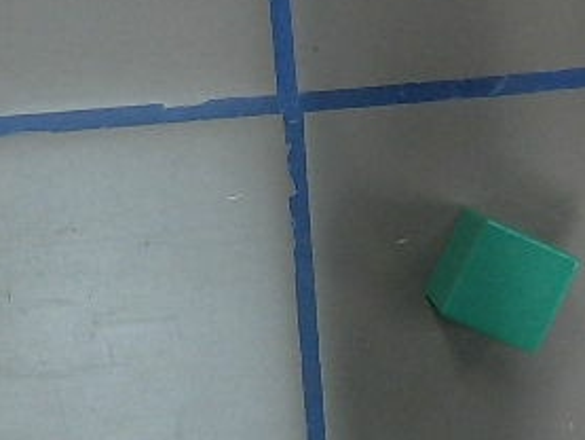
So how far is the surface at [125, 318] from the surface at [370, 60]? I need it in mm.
178 millimeters
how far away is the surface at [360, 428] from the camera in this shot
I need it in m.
0.515 meters
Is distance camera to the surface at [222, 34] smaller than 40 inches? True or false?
true
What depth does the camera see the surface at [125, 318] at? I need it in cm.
50.1 centimeters
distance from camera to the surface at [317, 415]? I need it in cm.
51.3 centimeters
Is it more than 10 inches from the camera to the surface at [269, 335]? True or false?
true
